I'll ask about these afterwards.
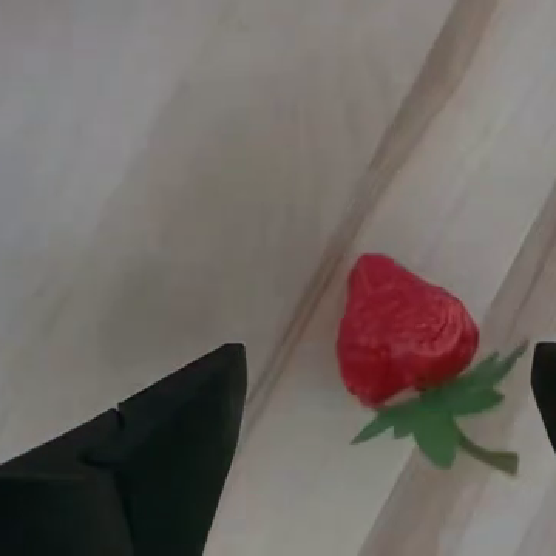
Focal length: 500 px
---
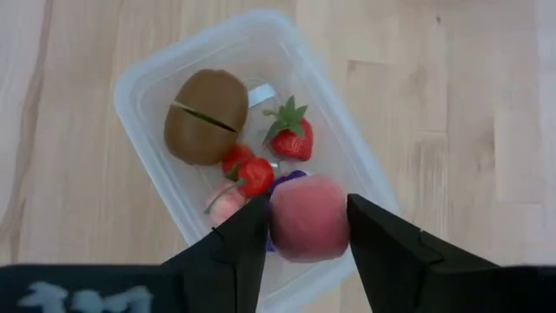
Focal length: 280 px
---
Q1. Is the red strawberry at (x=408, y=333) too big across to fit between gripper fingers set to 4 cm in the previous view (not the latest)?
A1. No.

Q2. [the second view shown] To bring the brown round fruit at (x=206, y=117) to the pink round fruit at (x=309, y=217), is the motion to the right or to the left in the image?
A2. right

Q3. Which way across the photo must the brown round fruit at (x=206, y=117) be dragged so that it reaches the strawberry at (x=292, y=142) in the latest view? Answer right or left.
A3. right

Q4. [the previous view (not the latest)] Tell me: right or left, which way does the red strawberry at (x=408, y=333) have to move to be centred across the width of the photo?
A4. left

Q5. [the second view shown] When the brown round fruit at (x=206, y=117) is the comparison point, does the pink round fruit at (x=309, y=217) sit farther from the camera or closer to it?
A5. closer

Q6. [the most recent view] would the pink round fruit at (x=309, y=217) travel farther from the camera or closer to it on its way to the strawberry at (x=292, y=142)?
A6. farther

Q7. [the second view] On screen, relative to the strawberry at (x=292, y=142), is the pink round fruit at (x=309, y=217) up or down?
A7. down

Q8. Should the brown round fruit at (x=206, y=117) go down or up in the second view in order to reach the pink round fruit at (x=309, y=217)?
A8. down

